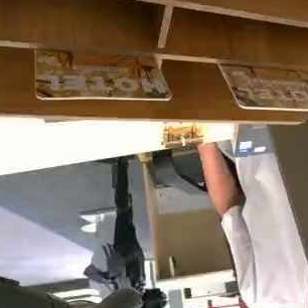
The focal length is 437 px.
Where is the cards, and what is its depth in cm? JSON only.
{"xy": [102, 73], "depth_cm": 18.8}
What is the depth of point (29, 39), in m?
0.185
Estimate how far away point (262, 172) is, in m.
1.041
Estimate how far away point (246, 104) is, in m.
0.199
